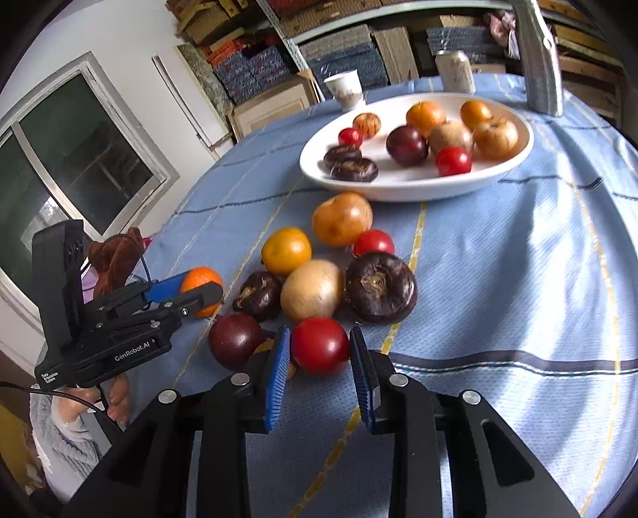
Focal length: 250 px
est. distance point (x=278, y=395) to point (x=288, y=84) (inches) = 58.8
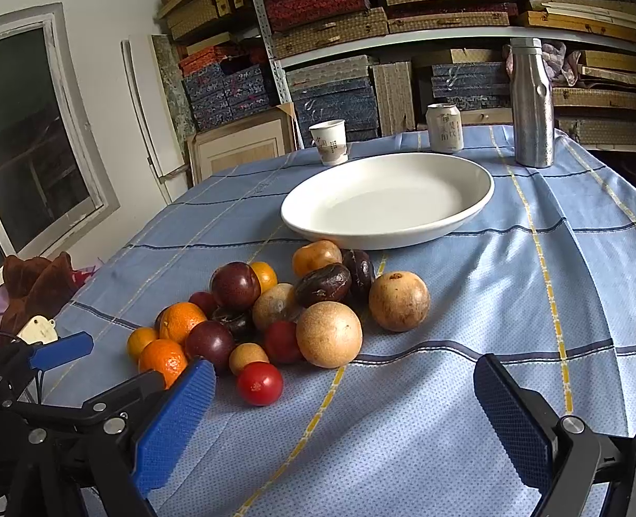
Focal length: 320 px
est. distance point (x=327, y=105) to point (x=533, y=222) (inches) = 52.4
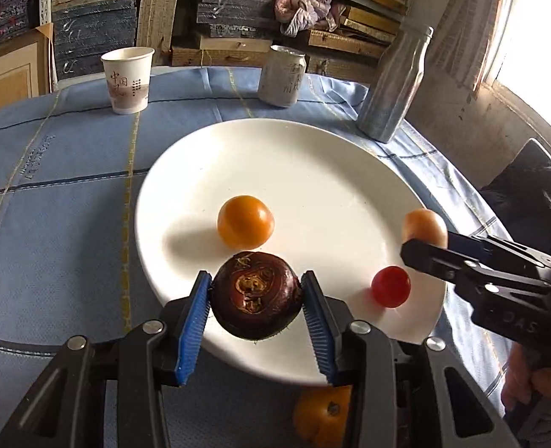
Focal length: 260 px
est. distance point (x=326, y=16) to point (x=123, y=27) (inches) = 36.9
